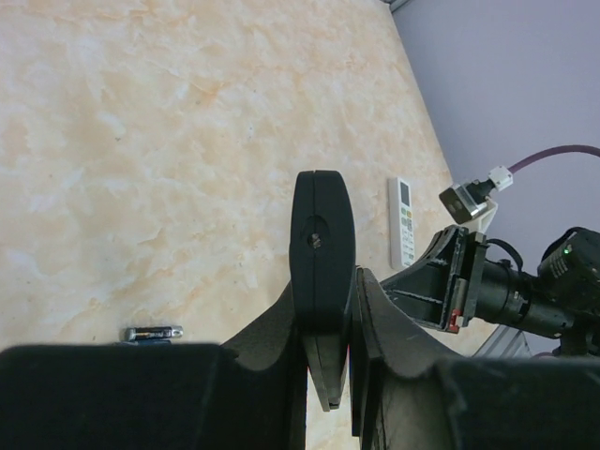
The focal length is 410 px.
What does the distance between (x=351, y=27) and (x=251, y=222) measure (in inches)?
18.12

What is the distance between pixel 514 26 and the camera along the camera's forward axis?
2.433 feet

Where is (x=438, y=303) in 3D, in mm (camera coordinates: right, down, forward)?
(129, 73, 367)

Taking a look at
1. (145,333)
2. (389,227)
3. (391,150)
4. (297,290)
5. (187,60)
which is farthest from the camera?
(391,150)

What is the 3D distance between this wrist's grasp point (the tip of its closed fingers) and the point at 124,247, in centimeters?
24.3

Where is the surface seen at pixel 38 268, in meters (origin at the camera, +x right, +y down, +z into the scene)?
(-0.180, 0.030, 0.295)

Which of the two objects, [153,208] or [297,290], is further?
[153,208]

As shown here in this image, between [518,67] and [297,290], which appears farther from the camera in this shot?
[518,67]

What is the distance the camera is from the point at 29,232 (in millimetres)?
297

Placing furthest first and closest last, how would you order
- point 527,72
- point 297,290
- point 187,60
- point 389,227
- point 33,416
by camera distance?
point 527,72
point 389,227
point 187,60
point 297,290
point 33,416

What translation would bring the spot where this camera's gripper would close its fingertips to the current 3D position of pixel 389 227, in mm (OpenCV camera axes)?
(122, -16, 453)

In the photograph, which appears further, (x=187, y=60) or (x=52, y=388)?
(x=187, y=60)

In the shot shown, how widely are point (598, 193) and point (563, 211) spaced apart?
0.066 meters

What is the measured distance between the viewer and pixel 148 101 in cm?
39.0

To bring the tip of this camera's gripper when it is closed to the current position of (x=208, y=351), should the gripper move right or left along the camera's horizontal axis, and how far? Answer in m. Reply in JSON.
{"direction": "left", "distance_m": 0.022}

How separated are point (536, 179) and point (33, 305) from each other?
809mm

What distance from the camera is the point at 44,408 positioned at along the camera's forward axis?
0.032 metres

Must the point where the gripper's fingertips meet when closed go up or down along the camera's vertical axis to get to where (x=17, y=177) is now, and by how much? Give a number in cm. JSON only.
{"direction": "up", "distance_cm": 5.3}

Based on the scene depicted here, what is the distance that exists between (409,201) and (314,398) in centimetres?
34.2

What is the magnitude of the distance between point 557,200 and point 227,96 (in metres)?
0.644

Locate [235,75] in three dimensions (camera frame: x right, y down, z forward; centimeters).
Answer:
(-7.4, -17.4, 47.8)

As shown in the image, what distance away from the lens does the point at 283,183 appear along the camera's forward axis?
1.573ft

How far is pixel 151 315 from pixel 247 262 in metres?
0.108

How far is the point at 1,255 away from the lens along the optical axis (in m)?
0.283

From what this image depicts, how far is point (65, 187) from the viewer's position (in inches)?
12.64

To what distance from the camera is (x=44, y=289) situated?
29.3cm

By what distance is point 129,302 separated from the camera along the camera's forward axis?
1.073ft
